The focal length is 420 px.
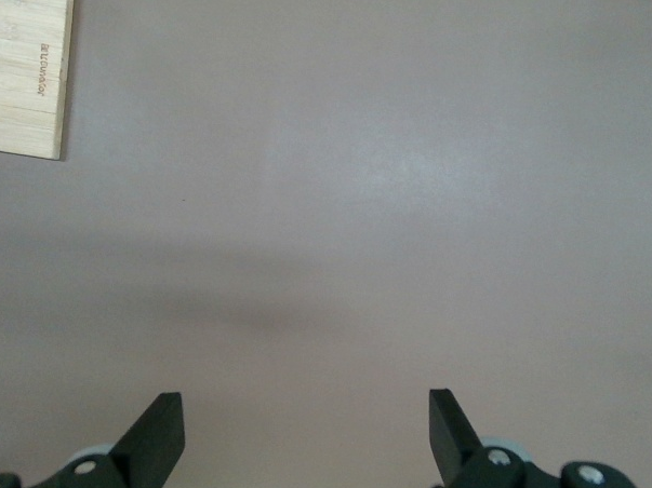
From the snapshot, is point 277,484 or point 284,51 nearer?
point 284,51

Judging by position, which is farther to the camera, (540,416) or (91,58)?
(540,416)

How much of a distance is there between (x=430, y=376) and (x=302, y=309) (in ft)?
0.729

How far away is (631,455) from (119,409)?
0.804 m

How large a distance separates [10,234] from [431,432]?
2.292ft

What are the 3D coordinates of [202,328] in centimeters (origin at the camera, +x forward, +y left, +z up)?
(63.4, 18.5, -12.8)

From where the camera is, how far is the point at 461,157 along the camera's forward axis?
602 mm

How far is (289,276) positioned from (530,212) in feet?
1.210

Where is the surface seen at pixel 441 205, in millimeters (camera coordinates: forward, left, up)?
(609, -170, 56)

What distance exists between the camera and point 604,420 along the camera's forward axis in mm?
638

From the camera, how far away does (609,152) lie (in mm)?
597

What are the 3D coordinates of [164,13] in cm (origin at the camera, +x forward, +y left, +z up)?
(58.9, 22.7, 32.6)

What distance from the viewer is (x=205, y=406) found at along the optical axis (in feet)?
2.121

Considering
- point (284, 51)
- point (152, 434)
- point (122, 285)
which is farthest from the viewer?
point (122, 285)

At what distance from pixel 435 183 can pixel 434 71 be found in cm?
15.8

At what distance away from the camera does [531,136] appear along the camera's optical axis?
0.597m

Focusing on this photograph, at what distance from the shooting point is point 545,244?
61.2 centimetres

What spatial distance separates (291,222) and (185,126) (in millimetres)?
205

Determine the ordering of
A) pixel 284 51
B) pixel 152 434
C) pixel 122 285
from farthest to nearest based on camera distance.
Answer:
1. pixel 122 285
2. pixel 284 51
3. pixel 152 434

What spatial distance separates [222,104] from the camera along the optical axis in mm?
600

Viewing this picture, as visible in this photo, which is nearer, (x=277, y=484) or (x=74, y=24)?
(x=74, y=24)

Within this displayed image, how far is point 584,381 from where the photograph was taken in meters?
0.632

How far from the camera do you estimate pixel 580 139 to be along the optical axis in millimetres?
596
